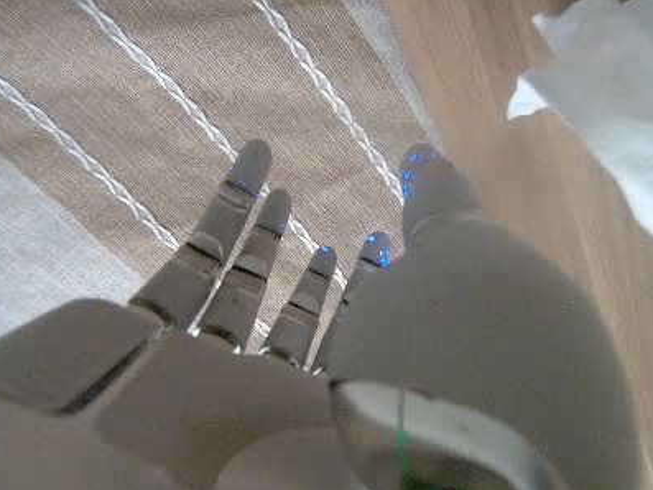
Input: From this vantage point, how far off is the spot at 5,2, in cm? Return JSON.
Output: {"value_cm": 29.5}
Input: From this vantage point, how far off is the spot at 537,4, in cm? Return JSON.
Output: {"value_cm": 19.6}
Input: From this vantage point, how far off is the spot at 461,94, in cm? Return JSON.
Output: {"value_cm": 31.9}
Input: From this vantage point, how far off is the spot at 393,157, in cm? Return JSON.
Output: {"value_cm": 38.8}
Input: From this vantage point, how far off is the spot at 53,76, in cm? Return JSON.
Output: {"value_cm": 31.9}
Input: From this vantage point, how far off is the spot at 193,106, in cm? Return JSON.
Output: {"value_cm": 34.4}
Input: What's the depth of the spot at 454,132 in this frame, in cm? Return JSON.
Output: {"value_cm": 37.2}
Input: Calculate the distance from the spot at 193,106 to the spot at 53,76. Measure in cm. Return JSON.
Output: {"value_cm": 12.1}
